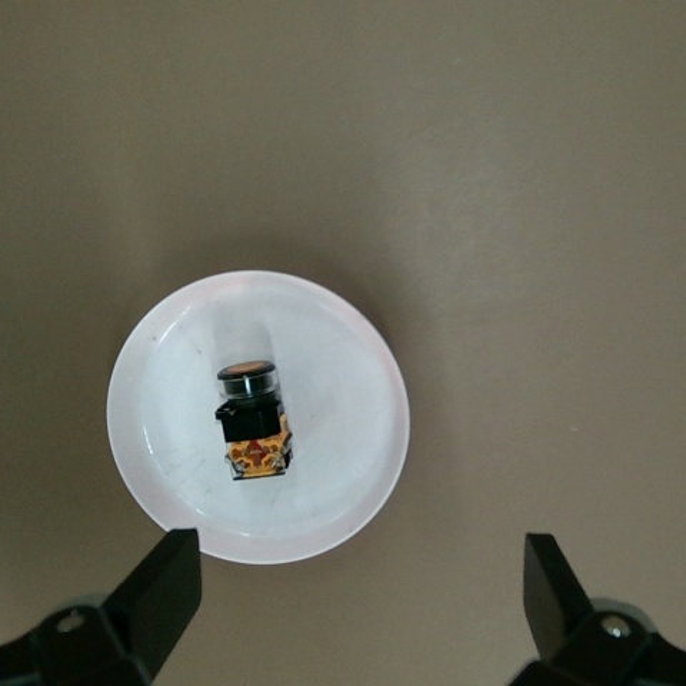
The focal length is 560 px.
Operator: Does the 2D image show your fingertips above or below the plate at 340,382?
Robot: below
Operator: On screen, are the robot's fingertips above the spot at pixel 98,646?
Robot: yes
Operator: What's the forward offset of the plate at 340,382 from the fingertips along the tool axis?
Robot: 18.9 cm
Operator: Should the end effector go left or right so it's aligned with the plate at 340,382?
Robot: left
